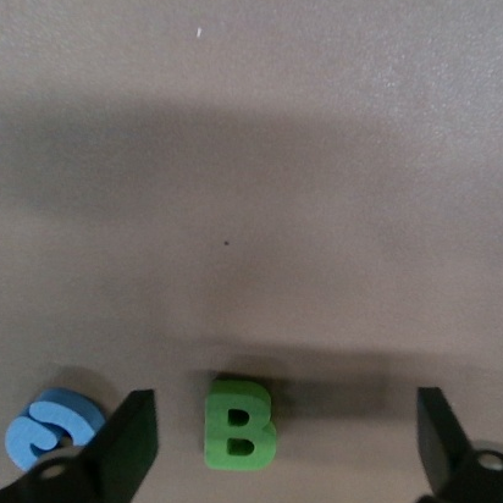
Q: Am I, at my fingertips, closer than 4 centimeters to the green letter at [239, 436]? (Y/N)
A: Y
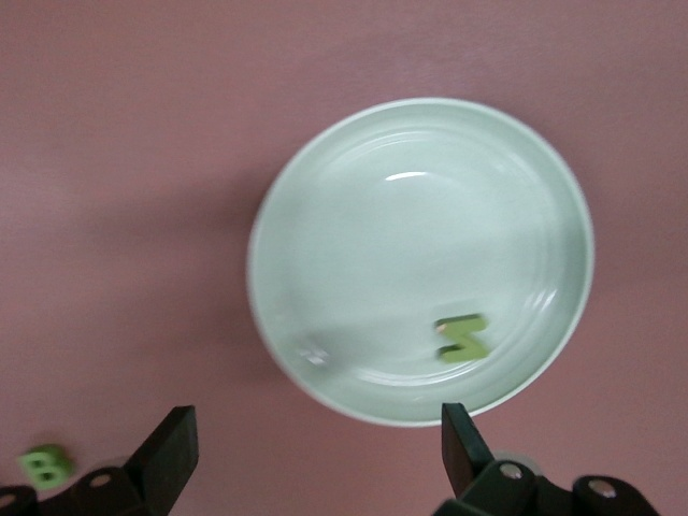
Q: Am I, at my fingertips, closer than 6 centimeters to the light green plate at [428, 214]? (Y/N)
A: N
